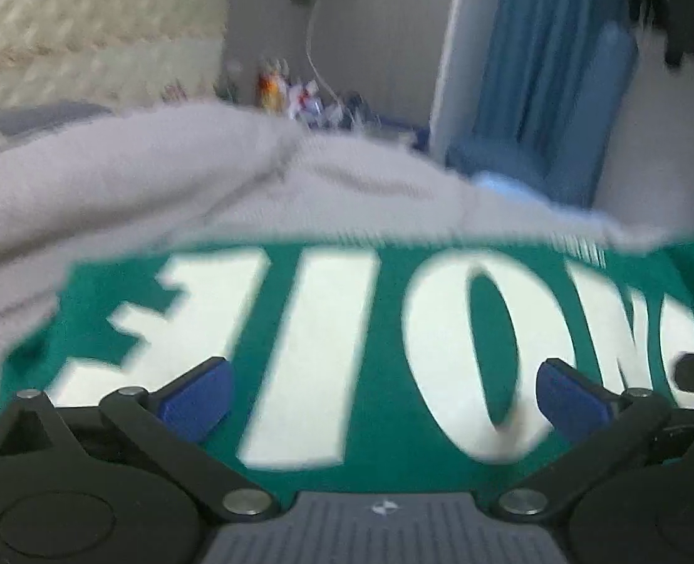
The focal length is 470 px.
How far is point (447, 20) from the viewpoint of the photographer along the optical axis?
3.580 feet

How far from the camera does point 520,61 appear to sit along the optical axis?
72.96 inches

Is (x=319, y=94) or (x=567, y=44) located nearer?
(x=319, y=94)

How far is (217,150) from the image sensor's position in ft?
1.600

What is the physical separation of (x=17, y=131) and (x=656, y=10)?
6.479 ft

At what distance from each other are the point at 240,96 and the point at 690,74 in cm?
188.8

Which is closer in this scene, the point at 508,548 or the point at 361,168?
the point at 508,548

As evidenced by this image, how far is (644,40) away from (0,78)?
2.212 m

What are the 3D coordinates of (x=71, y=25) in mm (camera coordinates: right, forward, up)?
(-479, 611, 419)

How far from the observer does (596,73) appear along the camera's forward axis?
3.802 feet

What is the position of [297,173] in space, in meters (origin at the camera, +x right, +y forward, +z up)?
(-0.060, 0.552, 0.128)

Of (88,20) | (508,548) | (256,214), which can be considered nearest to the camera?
(508,548)

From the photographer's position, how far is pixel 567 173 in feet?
4.372

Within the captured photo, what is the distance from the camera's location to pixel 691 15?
878 millimetres

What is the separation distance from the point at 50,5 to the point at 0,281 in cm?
56.0

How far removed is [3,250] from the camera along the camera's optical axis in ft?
0.991

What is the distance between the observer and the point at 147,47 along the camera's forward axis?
0.778m

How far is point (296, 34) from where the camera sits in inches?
47.51

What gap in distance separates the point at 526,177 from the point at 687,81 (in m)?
1.066

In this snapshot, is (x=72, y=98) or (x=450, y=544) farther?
(x=72, y=98)

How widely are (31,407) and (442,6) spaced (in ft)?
4.206

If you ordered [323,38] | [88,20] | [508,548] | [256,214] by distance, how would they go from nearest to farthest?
[508,548]
[256,214]
[88,20]
[323,38]

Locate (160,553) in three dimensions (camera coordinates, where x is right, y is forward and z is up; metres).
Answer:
(-0.026, 0.053, -0.037)
